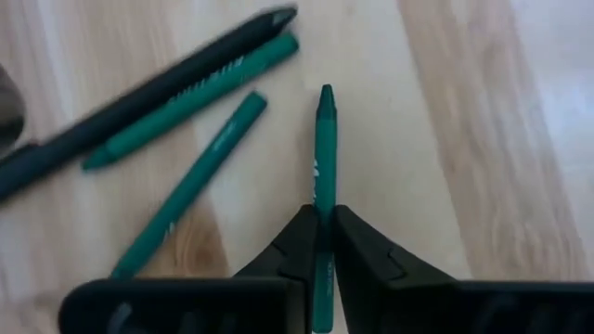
(1) Placing a thin print of this photo face up on a lightbox and looking down, which side would the black pen at pixel 139,102 appear on: left or right?
Solution: Left
(2) If an outpainting tool extended the scene outward past the black pen at pixel 139,102, away from the green pen at pixel 324,148, which border would grow, left or right?
Solution: Left
